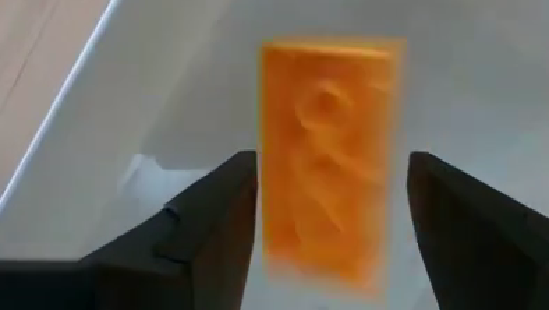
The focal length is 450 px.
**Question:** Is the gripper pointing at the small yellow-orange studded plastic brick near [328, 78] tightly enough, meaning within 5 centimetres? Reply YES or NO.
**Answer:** YES.

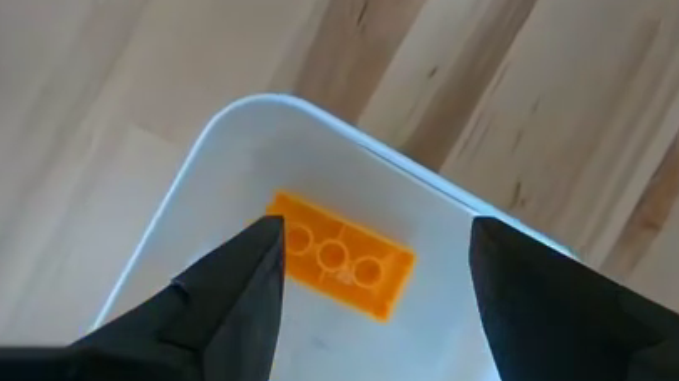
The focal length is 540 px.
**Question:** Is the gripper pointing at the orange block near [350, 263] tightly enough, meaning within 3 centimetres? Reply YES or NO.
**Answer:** NO.

